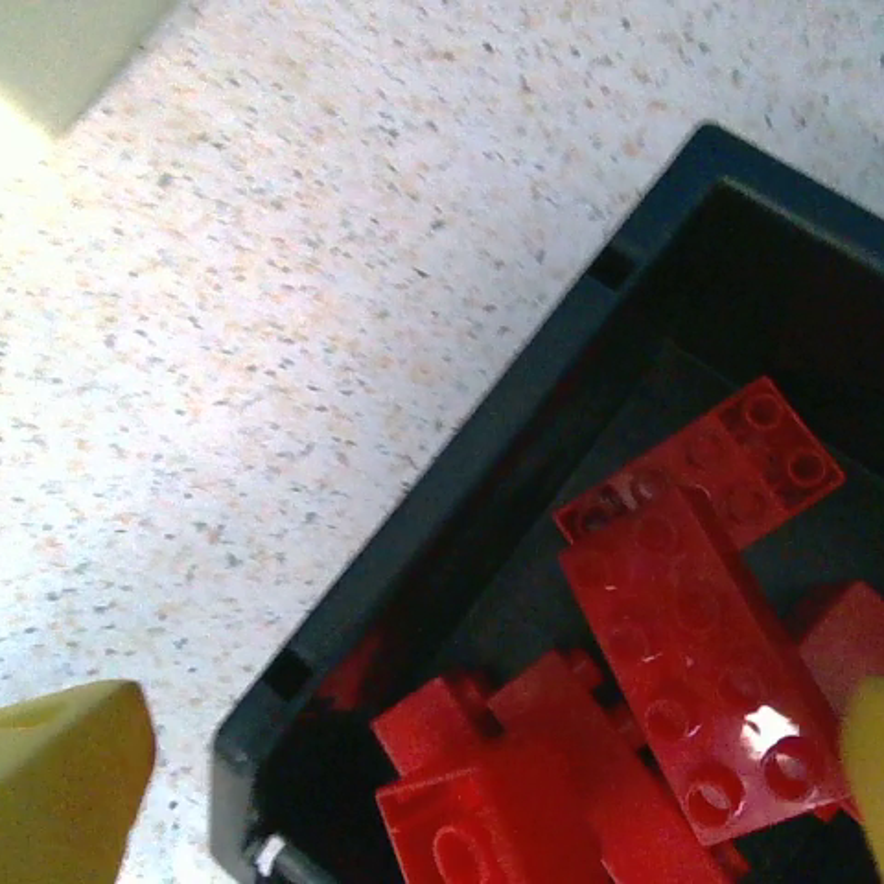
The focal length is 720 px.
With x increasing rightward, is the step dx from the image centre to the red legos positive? yes
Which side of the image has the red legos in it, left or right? right
